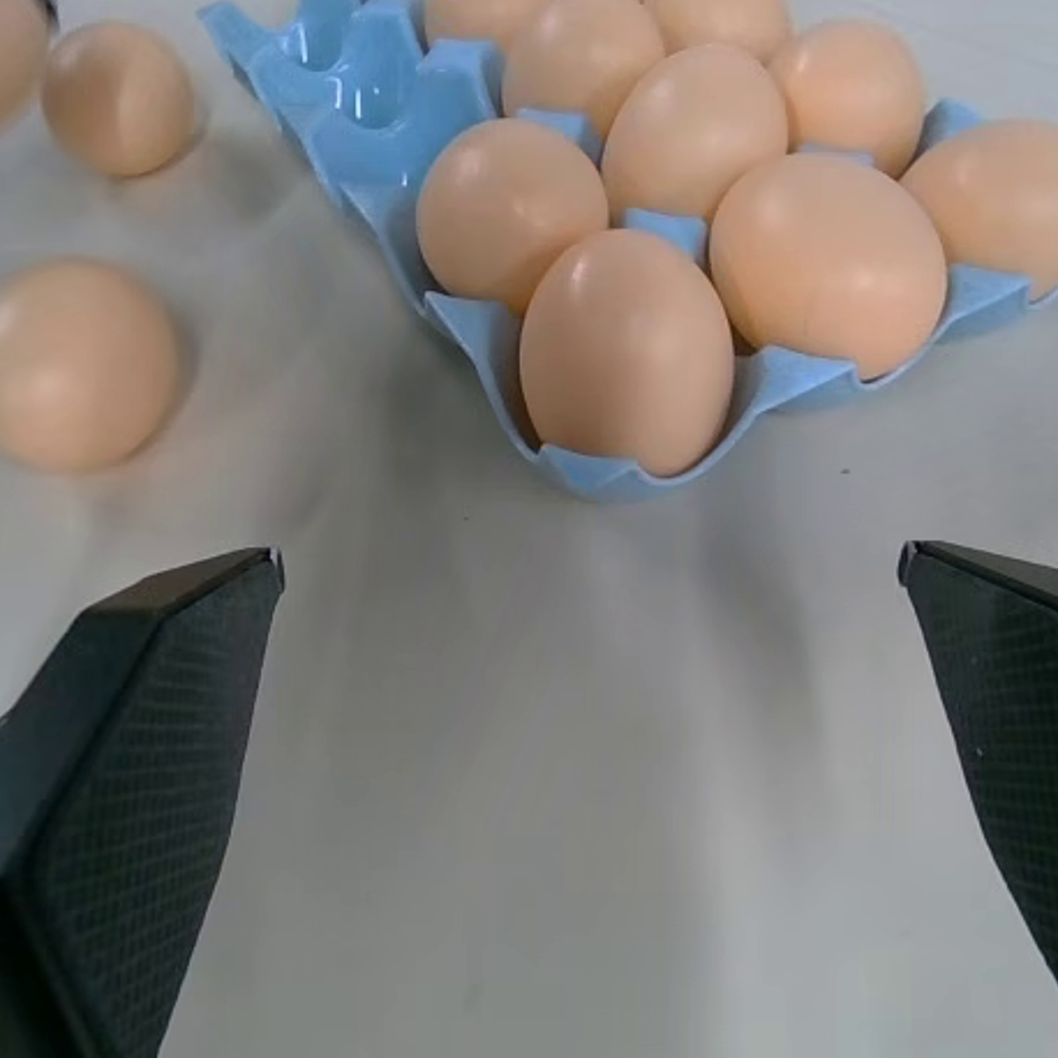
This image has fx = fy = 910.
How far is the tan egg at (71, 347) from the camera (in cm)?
19.2
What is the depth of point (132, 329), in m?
0.192
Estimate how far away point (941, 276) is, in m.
0.169
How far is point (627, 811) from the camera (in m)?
0.146
